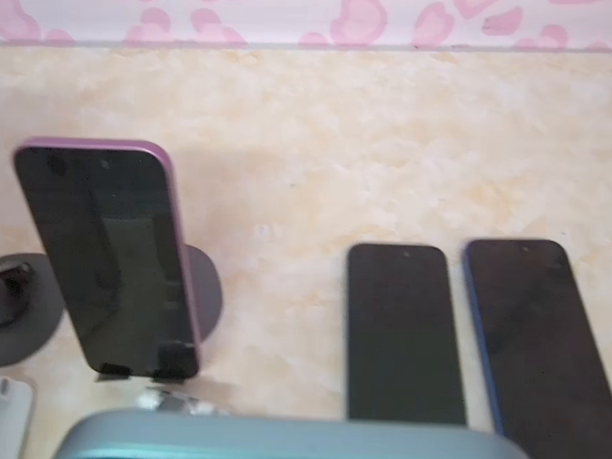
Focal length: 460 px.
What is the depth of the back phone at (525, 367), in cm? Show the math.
Real size ≈ 7.5 cm
Edge pixels: (487, 380), (596, 344)
Size in the image = √((596 − 487)² + (380 − 344)²) = 115 px
Depth = focal length × real size ÷ size in the image = 460 × 7.5 ÷ 115 = 30.0 cm
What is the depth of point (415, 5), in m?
0.461
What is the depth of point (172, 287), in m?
0.235
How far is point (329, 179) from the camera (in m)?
0.376
